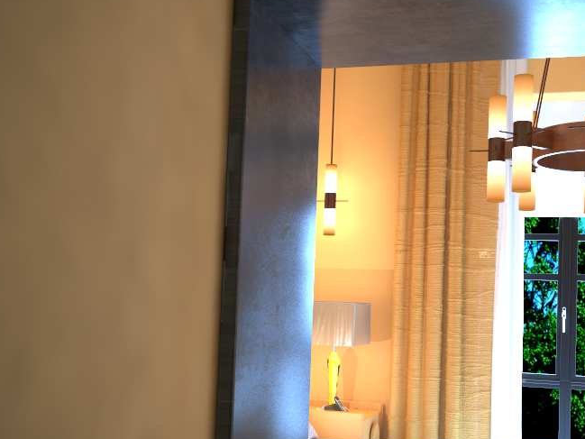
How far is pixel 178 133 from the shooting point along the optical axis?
64.1 inches

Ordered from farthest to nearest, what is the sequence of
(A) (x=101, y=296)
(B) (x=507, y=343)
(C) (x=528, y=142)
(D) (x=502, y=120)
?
1. (B) (x=507, y=343)
2. (D) (x=502, y=120)
3. (C) (x=528, y=142)
4. (A) (x=101, y=296)

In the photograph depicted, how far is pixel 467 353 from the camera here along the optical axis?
5.62 m

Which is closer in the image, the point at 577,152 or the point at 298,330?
the point at 298,330

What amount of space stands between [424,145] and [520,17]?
392 centimetres

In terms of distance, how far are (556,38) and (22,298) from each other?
1.51 m

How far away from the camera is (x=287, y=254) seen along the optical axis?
2.14m

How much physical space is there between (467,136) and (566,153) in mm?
1702

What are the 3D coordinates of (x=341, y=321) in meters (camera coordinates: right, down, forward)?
(0.33, 0.69, 5.38)

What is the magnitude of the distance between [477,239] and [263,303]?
13.0ft

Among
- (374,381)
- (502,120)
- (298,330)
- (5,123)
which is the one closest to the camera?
(5,123)

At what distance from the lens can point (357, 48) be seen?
2223mm

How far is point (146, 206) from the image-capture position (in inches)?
59.1

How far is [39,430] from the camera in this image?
1.19m

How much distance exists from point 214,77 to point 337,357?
13.2 ft

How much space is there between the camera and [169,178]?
1.59 metres

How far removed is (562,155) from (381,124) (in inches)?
87.0

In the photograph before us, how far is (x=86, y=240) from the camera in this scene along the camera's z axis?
1317 millimetres

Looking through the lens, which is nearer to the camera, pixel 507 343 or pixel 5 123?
pixel 5 123

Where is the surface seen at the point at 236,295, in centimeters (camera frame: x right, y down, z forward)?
(-13, 17, 181)

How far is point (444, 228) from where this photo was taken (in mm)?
5735

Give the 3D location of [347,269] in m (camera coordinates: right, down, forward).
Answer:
(0.42, 0.39, 6.12)

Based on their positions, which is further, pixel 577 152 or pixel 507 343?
pixel 507 343
